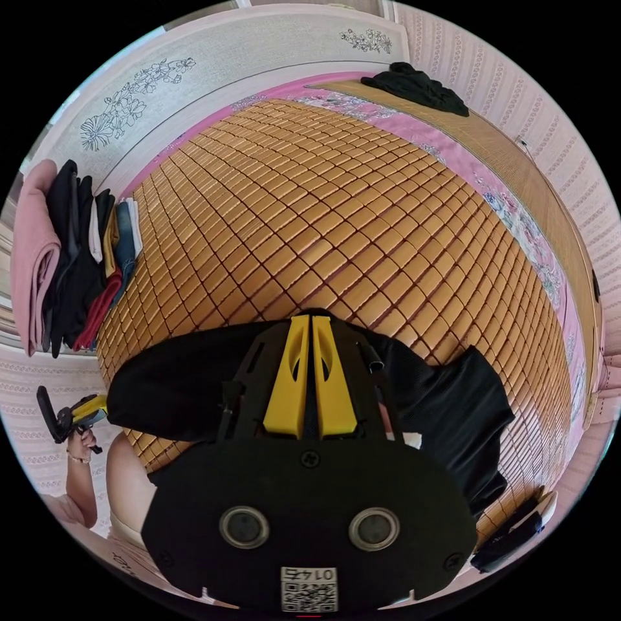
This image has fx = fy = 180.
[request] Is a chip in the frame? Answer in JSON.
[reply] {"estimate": false}
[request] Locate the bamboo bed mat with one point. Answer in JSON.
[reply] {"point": [336, 213]}
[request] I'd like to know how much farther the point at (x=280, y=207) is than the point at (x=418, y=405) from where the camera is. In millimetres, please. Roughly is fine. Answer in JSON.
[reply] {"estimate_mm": 54}
